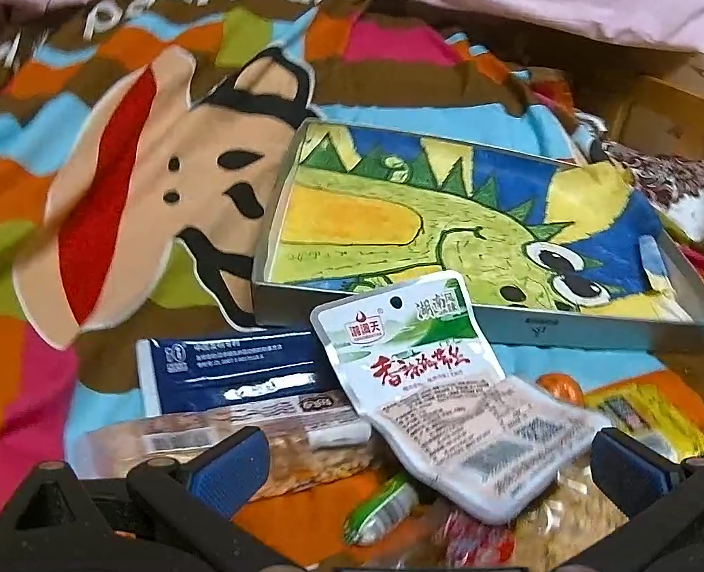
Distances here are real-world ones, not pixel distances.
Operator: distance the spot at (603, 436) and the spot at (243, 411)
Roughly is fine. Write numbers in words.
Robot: sixteen centimetres
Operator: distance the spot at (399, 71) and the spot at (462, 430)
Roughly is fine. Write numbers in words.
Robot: forty-five centimetres
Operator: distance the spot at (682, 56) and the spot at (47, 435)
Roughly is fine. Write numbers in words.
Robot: eighty-eight centimetres
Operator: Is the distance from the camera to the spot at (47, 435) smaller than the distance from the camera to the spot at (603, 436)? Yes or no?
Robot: no
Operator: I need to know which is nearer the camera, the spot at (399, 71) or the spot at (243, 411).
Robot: the spot at (243, 411)
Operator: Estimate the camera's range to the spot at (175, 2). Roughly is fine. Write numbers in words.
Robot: fifty-two centimetres
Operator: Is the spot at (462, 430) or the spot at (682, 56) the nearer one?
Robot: the spot at (462, 430)
